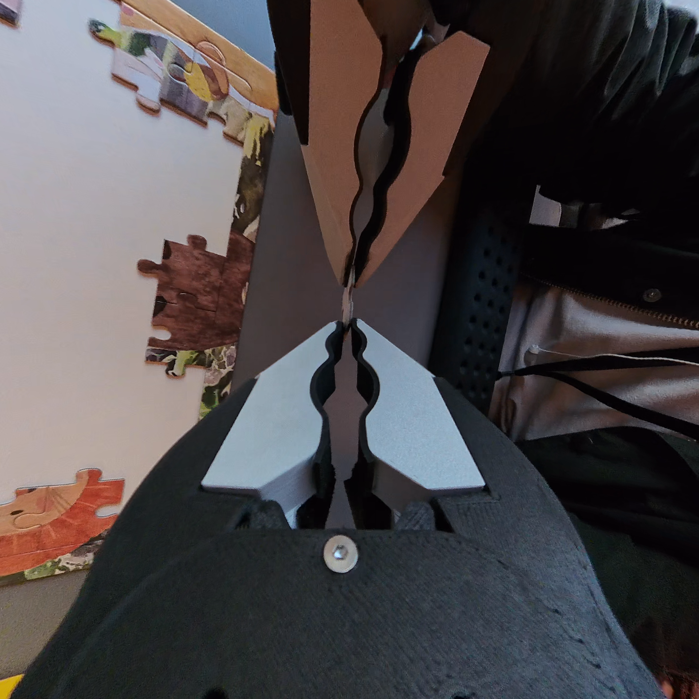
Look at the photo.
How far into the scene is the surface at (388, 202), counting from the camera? 127 mm
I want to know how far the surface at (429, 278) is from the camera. 274 mm
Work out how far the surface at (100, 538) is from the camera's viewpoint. 162 mm
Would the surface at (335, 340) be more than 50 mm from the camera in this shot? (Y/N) Y
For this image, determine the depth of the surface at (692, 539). 234 mm
